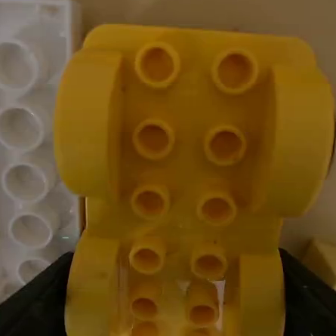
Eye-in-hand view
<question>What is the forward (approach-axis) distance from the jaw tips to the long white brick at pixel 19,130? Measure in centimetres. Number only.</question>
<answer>0.7</answer>
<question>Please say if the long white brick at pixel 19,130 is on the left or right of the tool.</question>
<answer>left</answer>
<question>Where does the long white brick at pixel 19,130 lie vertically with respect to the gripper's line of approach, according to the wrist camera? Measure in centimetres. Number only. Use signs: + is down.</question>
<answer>-4.4</answer>
